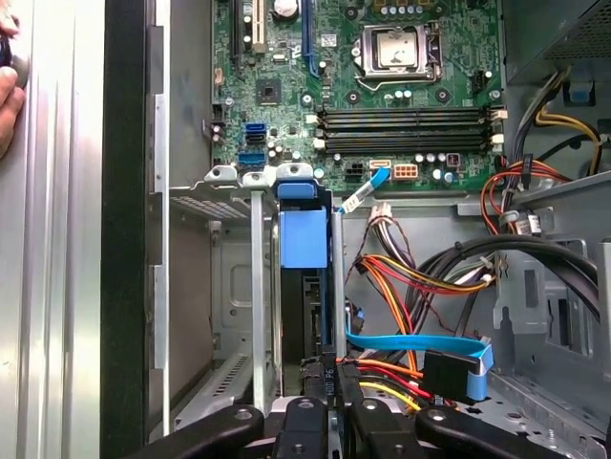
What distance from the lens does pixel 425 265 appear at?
282 millimetres

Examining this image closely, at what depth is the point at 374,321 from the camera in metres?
0.322

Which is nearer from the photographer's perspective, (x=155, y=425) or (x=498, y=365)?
(x=155, y=425)

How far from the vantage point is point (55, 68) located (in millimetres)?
350

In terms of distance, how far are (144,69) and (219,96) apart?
0.168 metres

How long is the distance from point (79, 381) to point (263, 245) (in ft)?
0.878

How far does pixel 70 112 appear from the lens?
0.347 m

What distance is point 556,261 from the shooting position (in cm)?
22.6

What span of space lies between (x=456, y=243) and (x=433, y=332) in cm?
9.2

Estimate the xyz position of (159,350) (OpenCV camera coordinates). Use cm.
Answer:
(-6.4, 5.1, 16.4)

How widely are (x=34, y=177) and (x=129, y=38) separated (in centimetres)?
25.0

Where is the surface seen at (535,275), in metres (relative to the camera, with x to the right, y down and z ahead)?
(0.165, 0.030, 0.269)

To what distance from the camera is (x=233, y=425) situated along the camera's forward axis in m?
0.100

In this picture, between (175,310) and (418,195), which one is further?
(418,195)

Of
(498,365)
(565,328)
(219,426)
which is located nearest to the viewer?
(219,426)

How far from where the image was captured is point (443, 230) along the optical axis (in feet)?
1.072

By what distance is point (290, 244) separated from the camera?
17.6 centimetres
